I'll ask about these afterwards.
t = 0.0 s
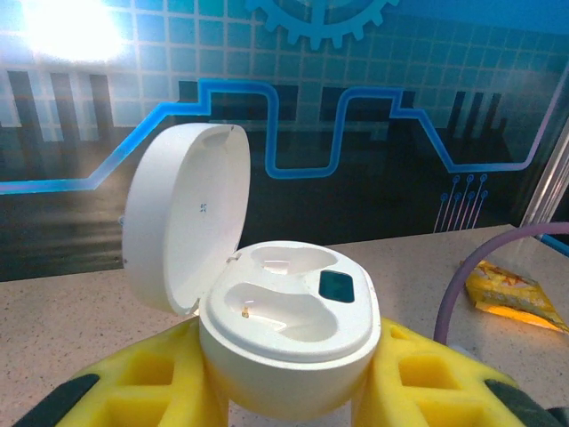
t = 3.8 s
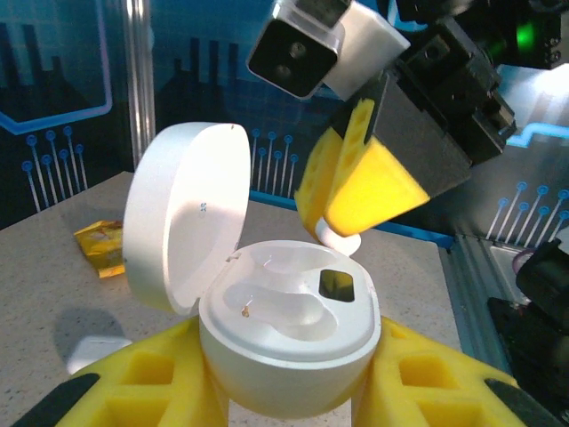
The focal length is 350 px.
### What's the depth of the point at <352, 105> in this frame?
190 millimetres

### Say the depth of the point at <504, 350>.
443 millimetres

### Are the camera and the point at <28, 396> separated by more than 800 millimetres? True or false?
false

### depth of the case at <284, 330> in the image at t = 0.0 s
69 millimetres

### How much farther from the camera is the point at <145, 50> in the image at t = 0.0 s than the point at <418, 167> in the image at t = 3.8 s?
302 millimetres

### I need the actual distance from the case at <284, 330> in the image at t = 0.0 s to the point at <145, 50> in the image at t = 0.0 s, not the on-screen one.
476 millimetres

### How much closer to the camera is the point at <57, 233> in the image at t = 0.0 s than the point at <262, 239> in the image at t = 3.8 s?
106 millimetres

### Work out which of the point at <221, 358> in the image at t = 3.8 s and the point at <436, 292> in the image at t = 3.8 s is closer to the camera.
the point at <221, 358> in the image at t = 3.8 s

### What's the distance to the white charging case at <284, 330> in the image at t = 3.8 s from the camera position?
68 millimetres

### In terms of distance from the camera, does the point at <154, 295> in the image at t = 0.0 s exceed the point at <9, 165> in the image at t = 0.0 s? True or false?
false

